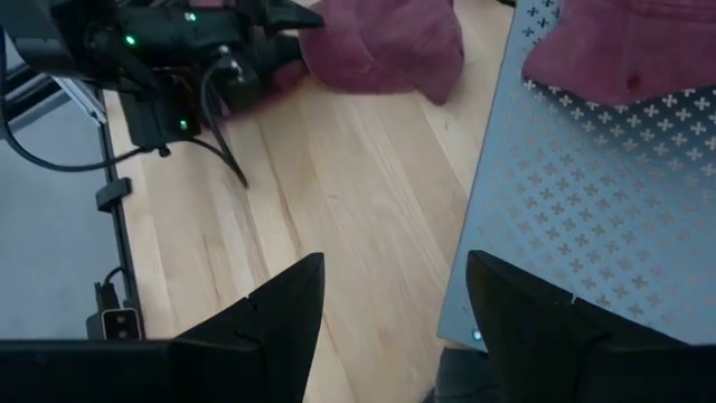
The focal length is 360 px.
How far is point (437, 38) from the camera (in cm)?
37.0
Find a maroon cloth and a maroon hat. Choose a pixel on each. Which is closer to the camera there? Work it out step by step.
Maroon cloth: pixel (624, 52), depth ≈ 18.0 cm
Maroon hat: pixel (386, 46), depth ≈ 37.4 cm
Comparison: 18.0 < 37.4
Closer to the camera: maroon cloth
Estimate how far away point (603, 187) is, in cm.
21.9
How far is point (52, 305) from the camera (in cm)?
50.6
